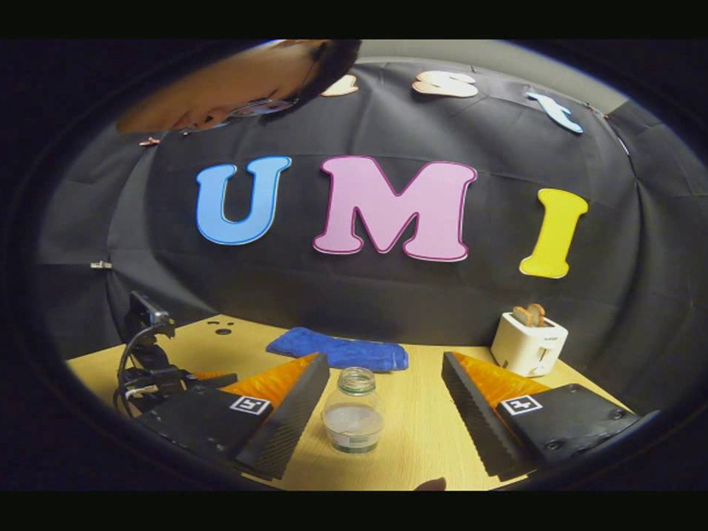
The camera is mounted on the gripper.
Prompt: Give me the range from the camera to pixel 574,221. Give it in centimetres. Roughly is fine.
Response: About 48 centimetres.

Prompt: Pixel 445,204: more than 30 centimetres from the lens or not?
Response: Yep.

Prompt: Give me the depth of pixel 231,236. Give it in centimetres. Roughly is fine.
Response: About 60 centimetres.

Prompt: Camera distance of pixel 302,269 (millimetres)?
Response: About 670 millimetres.

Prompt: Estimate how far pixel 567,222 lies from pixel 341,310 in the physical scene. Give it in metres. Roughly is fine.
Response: About 0.78 metres.

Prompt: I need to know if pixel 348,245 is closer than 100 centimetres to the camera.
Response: Yep.

